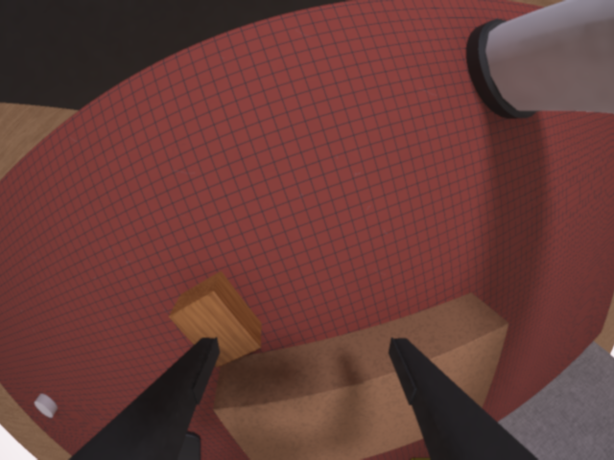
1. Judging by depth only, is the block seen at <218, 318> nearer to the viewer than the cap seen at <46, 405>?
Yes.
2. What's the extra depth of the spot at <346, 356> beyond the box seen at <353, 385>?
2.8 cm farther.
3. What depth does the camera see the spot at <412, 2> at?
I'd say 15.4 cm.
4. I need to know: is the spot at <484, 127> over 11 cm from the camera?
Yes.
5. Could you estimate how far the spot at <48, 162> is from the camera?
I'd say 15.1 cm.
6. What's the distance from my viewpoint to the spot at <231, 16>?
About 59.7 cm.
